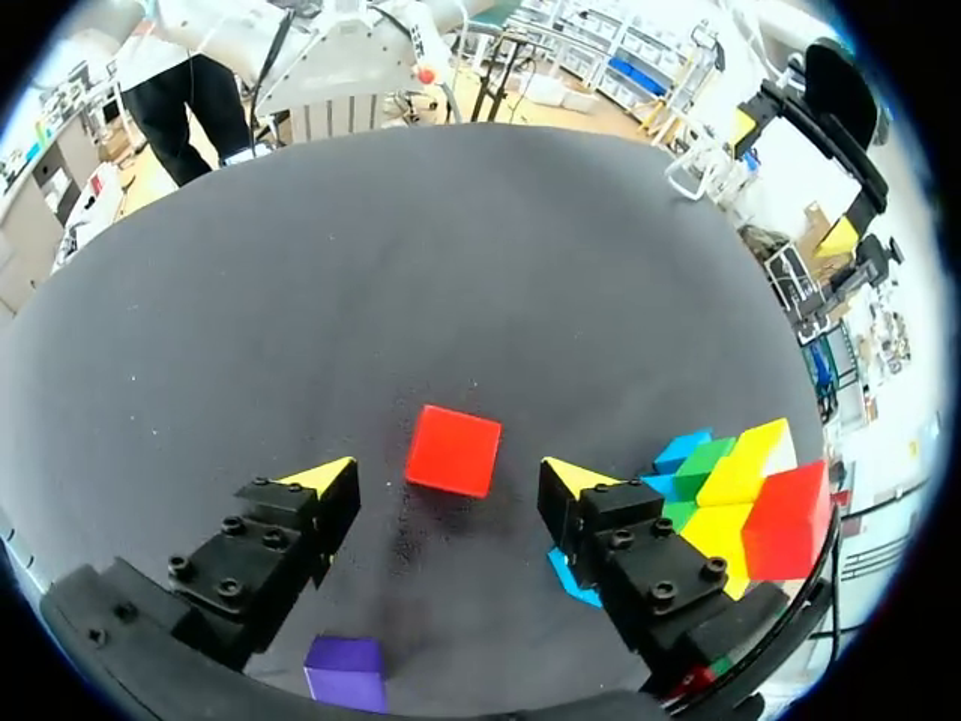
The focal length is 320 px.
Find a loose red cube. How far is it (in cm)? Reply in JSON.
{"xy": [454, 452], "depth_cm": 11.0}
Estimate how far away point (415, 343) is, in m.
0.15
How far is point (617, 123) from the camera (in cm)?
250.6
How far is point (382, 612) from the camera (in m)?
0.10
